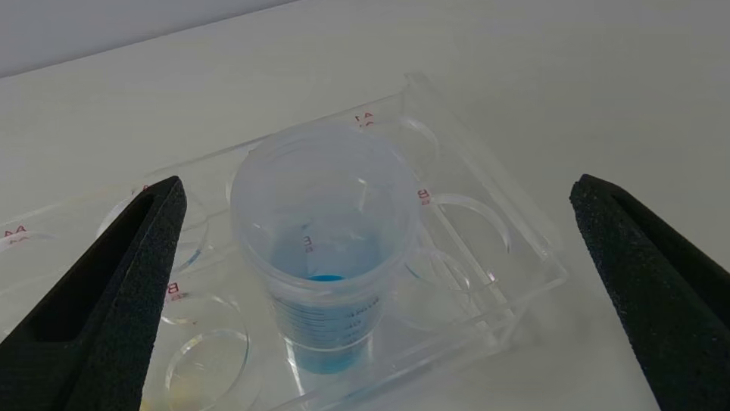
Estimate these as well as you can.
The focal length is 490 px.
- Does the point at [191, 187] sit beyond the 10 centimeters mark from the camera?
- yes
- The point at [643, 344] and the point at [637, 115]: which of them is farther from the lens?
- the point at [637, 115]
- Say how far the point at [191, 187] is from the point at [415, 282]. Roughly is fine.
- 12 centimeters
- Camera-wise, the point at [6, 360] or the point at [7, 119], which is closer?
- the point at [6, 360]
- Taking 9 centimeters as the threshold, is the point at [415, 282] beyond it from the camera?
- yes
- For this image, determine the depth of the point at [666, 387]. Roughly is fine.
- 9 centimeters
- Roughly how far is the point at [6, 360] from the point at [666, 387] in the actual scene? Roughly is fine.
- 11 centimeters
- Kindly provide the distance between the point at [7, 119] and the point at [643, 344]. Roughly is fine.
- 31 centimeters
